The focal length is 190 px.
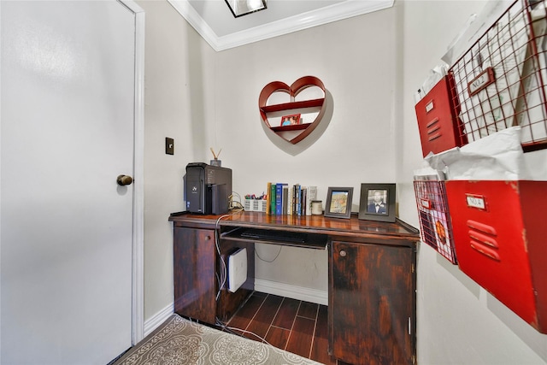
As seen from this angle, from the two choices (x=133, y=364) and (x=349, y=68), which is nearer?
(x=133, y=364)

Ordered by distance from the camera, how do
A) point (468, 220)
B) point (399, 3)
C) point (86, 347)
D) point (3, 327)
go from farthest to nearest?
point (399, 3)
point (86, 347)
point (3, 327)
point (468, 220)

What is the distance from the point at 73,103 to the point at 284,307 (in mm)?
2013

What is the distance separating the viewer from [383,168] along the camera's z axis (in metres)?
1.56

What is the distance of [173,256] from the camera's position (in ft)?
4.99

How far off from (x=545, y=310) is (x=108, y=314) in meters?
1.77

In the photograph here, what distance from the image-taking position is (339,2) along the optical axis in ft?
5.35

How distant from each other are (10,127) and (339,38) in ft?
7.20

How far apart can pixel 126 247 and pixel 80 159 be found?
1.95ft

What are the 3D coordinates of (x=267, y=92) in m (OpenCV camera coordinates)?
(-0.06, -0.89, 1.88)

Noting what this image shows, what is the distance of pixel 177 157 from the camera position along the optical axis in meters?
1.63

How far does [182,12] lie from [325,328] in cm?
283

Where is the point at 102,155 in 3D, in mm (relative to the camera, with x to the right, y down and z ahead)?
(-1008, -162, 1119)

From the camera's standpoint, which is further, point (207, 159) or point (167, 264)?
point (207, 159)

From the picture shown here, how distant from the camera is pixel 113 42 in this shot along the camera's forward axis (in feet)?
3.87

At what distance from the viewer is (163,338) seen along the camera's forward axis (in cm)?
130

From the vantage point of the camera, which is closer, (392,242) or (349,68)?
(392,242)

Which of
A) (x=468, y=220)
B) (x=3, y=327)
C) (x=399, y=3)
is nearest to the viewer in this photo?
(x=468, y=220)

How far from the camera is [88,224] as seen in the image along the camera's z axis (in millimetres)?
1065

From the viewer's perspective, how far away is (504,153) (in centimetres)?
36

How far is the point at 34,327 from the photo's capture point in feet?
2.89

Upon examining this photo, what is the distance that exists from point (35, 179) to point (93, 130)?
0.35 m

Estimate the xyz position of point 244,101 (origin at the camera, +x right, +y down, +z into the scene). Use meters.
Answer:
(-0.30, -0.86, 1.99)
